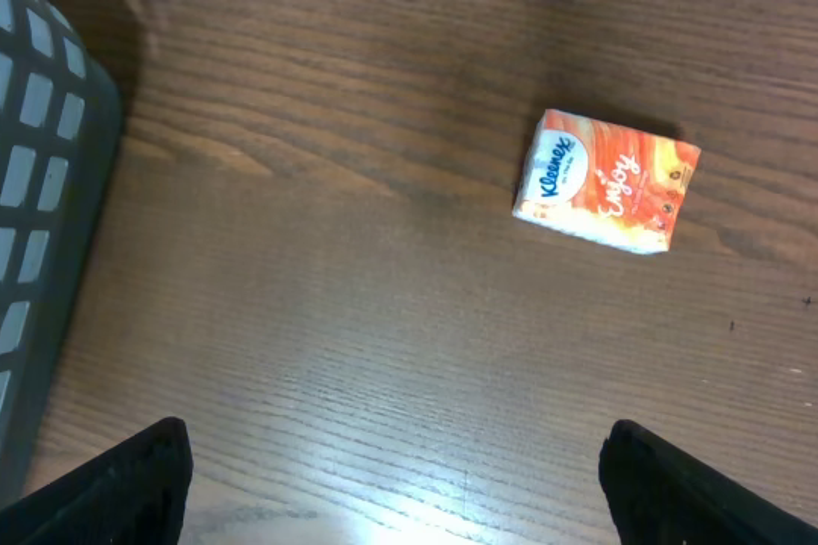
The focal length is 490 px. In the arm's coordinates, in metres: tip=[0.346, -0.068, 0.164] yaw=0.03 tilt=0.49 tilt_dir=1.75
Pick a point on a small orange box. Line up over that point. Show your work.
Small orange box: pixel (606, 171)
Spot straight below the gripper: (416, 343)
Offset right in the picture ≈ 0.090 m
Offset up in the picture ≈ 0.086 m
Picture right, in the arm's axes = (cos(yaw), sin(yaw)) = (cos(0.03), sin(0.03)) = (1.000, 0.030)
Picture up, in the arm's axes = (-sin(yaw), cos(yaw)) = (-0.030, 1.000)
Move = offset right · picture right + offset up · picture up = 0.090 · (1.000, 0.030) + 0.086 · (-0.030, 1.000) = (0.087, 0.089) m
New position = tip + move = (0.346, -0.068) + (0.087, 0.089) = (0.433, 0.021) m
Length of the move = √(0.087² + 0.089²) = 0.124 m
Lined up before the move (within 0.02 m)? 0.124 ≥ 0.02, so no
